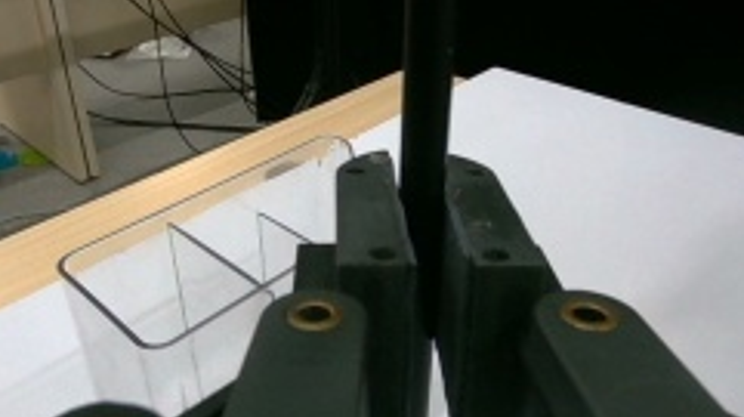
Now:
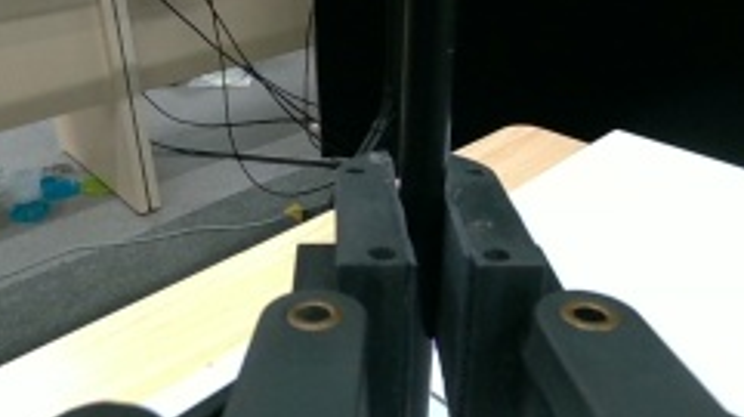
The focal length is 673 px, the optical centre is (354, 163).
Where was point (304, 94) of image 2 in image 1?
[240, 63]
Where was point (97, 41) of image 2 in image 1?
[28, 10]
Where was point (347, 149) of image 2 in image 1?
[281, 112]
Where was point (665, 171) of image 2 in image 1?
[530, 103]
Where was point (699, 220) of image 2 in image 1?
[550, 140]
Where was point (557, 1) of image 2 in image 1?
out of view
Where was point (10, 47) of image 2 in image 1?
out of view
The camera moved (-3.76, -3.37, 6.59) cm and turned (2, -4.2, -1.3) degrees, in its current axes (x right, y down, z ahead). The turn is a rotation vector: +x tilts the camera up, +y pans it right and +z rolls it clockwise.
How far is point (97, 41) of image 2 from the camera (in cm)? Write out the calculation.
In image 1: (28, 10)
Lens distortion: small
Corrected for the turn = (28, 10) rotated by (-2, 4.2, 1.3) degrees = (92, 32)
Disparity in y = 32 − 41 = -9 px, too small to triangulate
Depth ≈ 147.1 cm
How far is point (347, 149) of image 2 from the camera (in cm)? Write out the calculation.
In image 1: (281, 112)
Lens distortion: small
Corrected for the turn = (281, 112) rotated by (-2, 4.2, 1.3) degrees = (332, 135)
Disparity in x = 332 − 347 = -15 px
Pixels from centre = 332 − 354 = -22 px
Depth = (focal length × move right − pixels from centre × move ahead) / disparity = (673 × (-3.76) − (-22) × 6.59) / (-15) = (-2530.48 − (-144.98)) / (-15) = -2385.5 / (-15) = 159.0 cm
